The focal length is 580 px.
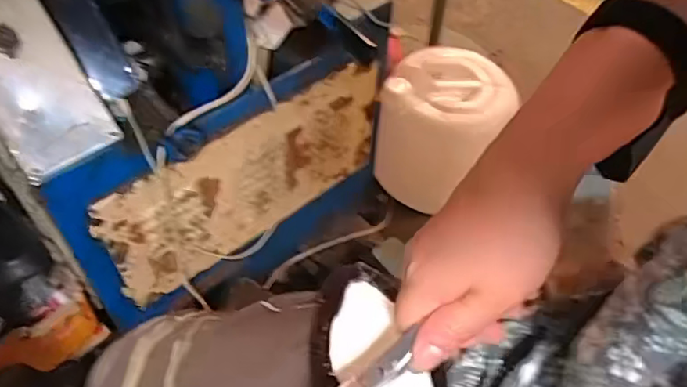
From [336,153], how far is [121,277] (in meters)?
0.47

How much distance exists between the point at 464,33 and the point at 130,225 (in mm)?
1431

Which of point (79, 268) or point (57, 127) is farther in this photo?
point (79, 268)

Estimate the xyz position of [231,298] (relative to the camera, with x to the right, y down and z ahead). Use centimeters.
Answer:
(-22.6, 21.2, 118.5)

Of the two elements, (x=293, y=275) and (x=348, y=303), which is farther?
(x=293, y=275)

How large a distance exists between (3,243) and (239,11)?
0.56 meters

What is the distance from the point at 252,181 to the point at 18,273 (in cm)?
39.3

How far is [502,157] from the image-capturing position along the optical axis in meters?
0.31

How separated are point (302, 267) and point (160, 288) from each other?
0.40m

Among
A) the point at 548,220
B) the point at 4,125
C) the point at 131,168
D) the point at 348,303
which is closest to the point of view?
the point at 548,220

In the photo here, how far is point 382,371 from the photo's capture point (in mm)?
324

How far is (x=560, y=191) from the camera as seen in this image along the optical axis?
302 millimetres

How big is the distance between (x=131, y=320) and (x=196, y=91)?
44.6 cm

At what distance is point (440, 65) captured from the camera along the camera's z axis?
4.576ft

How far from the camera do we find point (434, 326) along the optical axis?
1.025 feet

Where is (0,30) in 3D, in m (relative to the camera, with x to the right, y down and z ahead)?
(-0.424, -0.201, 0.722)

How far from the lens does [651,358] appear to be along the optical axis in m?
0.23

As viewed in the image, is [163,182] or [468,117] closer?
[163,182]

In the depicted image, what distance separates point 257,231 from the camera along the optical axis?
1.15m

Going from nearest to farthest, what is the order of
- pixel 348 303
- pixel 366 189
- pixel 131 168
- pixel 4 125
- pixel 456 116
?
pixel 348 303
pixel 4 125
pixel 131 168
pixel 456 116
pixel 366 189

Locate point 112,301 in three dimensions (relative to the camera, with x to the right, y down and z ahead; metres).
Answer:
(-0.405, 0.189, 1.024)

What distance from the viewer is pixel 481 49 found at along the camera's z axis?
6.393 feet

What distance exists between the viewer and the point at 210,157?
3.006ft
